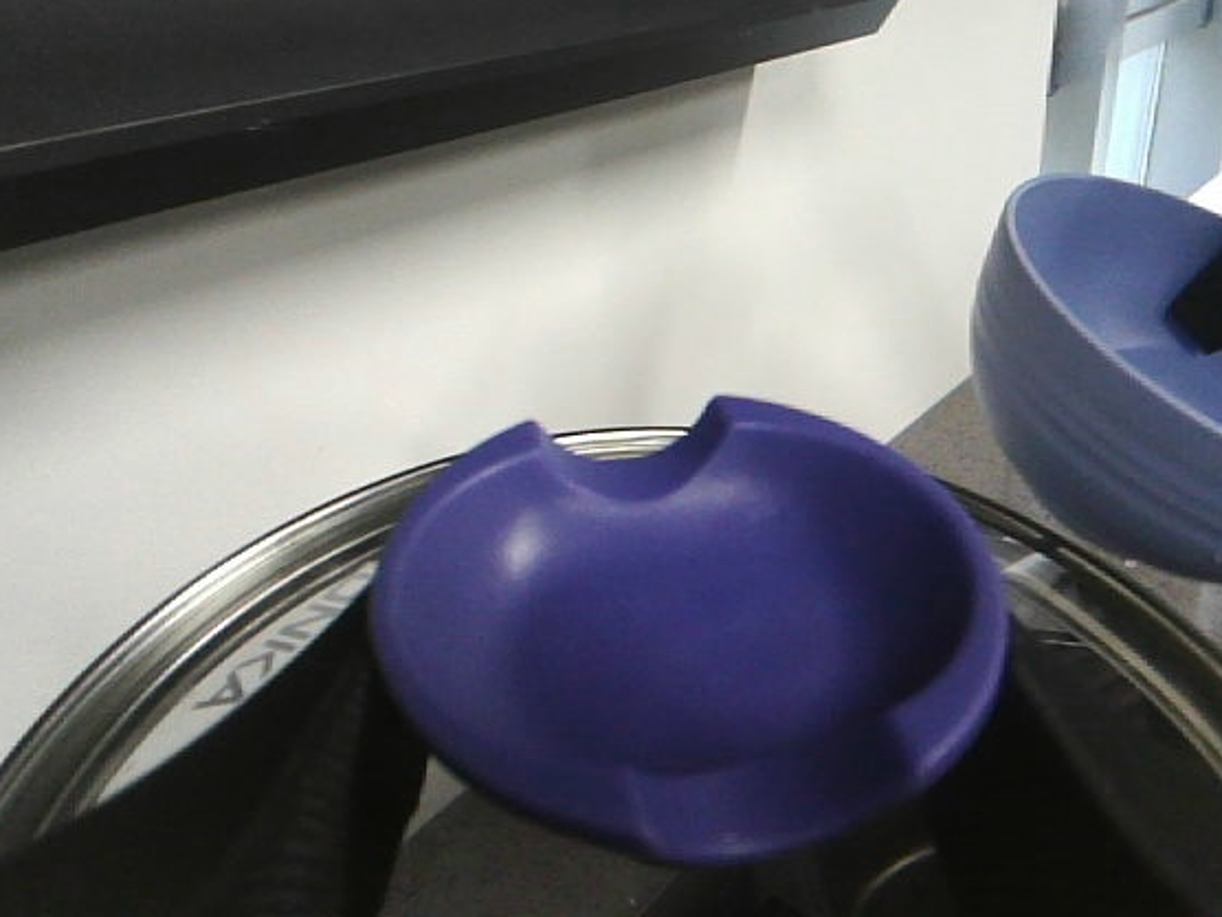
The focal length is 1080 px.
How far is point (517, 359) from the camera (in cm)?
44.6
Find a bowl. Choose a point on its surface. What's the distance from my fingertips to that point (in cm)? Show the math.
Where the fingertips would meet: pixel (681, 653), depth ≈ 11.6 cm
Bowl: pixel (715, 647), depth ≈ 11.3 cm
Ahead = object depth − fingertip depth = 11.3 − 11.6 = -0.3 cm
Right of the fingertips ≈ 0.4 cm
Down from the fingertips ≈ -0.2 cm
Total distance = √(ahead² + right² + down²) = √((-0.3)² + 0.4² + (-0.2)²) = 0.5 cm
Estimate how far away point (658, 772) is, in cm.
10.2
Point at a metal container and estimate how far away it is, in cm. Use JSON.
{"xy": [1091, 599], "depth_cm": 18.2}
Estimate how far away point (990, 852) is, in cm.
10.9
